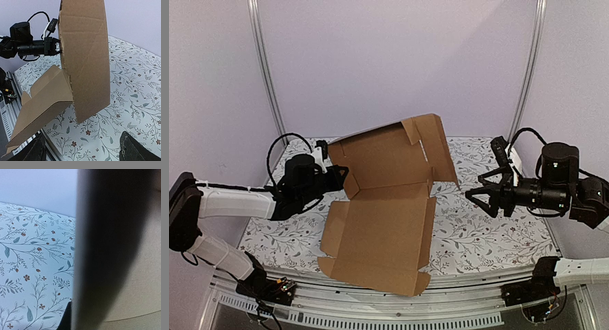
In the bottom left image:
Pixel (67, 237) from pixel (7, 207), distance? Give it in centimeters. It comes to 27.2 centimeters.
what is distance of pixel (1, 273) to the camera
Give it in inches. Pixel (1, 273) sits about 8.7 inches away.
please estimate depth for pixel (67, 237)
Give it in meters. Close to 0.437 meters.
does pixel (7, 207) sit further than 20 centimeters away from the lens yes
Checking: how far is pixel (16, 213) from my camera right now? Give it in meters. Around 0.374 meters.
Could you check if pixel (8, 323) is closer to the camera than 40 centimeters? yes
